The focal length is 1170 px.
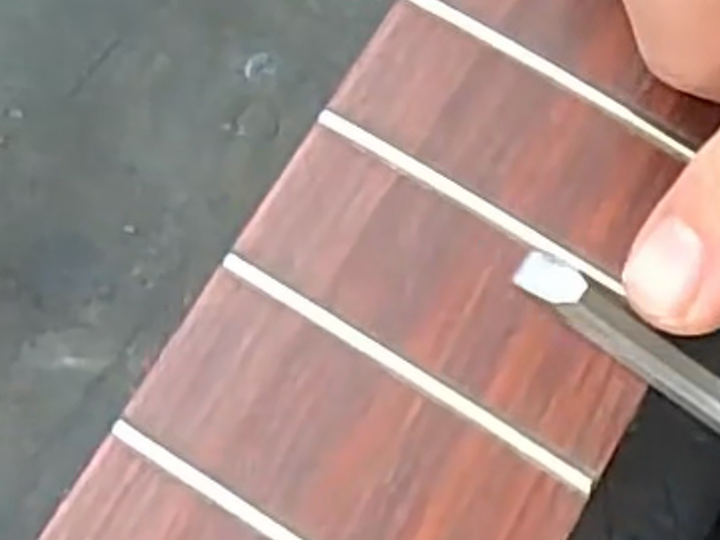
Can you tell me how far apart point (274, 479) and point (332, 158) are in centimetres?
4.6

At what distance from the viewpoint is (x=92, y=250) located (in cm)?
23.5

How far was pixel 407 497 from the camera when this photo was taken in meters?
0.16

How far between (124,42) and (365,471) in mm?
125

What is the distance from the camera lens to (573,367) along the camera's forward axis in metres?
0.16

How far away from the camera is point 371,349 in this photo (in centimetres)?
16.3

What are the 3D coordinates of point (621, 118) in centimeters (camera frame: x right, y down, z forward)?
(3.9, -2.2, 17.2)

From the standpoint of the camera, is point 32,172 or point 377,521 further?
point 32,172

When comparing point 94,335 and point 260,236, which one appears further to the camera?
point 94,335

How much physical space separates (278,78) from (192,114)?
0.064ft

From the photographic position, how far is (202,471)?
15.8cm

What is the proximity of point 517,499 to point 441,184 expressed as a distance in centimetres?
4.5

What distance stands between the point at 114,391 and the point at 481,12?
0.346 ft

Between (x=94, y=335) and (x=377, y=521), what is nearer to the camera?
(x=377, y=521)

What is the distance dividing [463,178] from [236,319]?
0.126ft

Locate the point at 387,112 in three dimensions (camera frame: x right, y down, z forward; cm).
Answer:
(0.4, -2.3, 17.2)

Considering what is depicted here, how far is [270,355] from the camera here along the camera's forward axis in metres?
0.16

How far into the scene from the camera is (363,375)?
162 millimetres

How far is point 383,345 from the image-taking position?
0.16 metres

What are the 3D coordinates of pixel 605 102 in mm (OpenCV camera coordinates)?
(36, -25, 172)

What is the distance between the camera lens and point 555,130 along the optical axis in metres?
0.17
